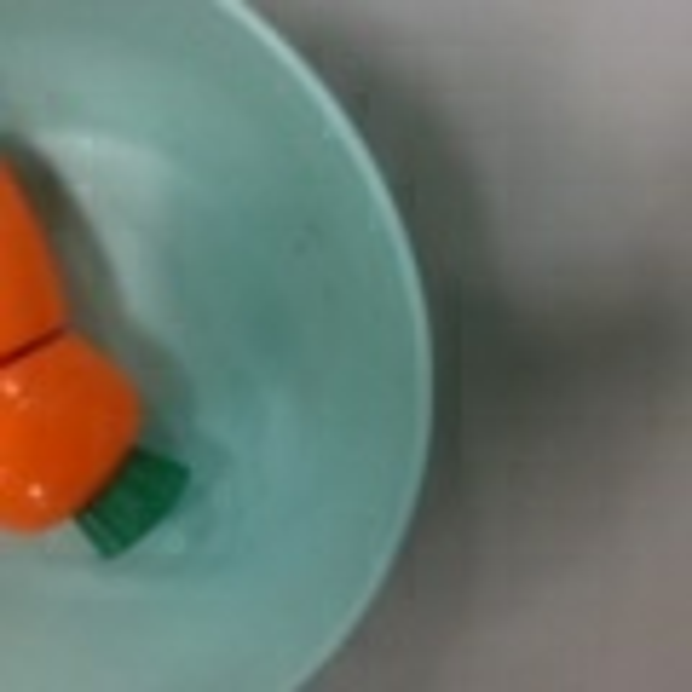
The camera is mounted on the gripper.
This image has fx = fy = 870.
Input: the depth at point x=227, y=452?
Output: Roughly 17.3 cm.
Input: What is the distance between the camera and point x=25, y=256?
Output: Roughly 14.9 cm.
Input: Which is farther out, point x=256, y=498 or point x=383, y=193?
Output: Point x=256, y=498.
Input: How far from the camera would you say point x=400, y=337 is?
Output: Roughly 12.8 cm.
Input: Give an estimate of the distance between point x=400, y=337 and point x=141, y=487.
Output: Roughly 5.9 cm.
